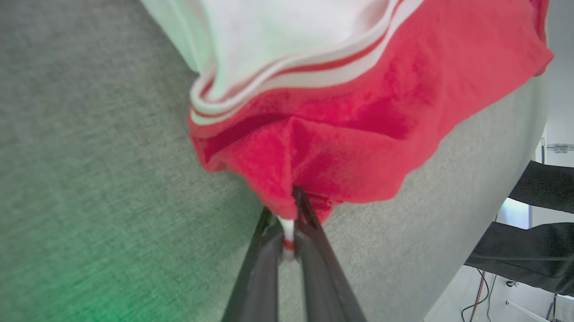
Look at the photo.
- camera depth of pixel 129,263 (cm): 8.5
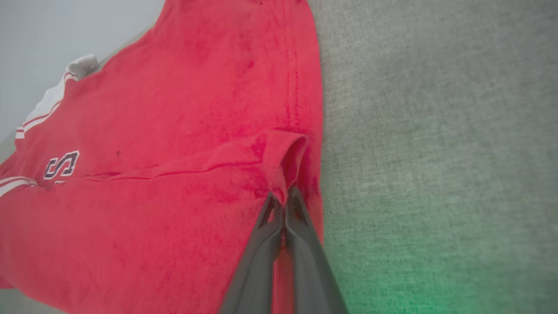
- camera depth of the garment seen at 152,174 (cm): 14.7
